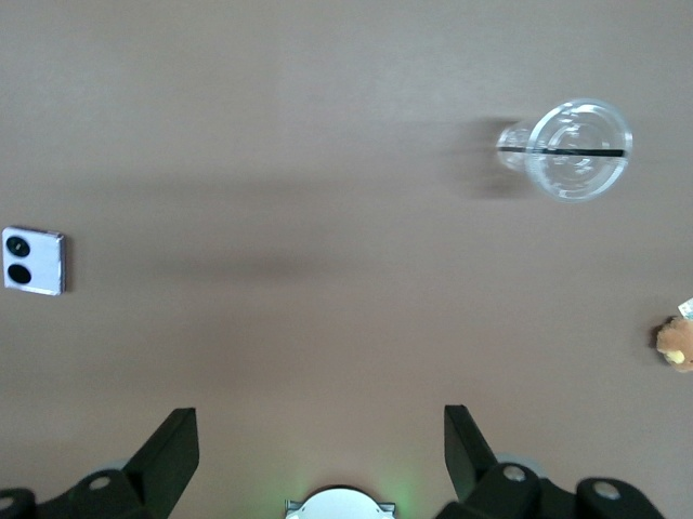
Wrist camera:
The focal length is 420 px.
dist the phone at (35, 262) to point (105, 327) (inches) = 5.0
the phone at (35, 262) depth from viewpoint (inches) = 22.3
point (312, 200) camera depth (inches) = 21.9
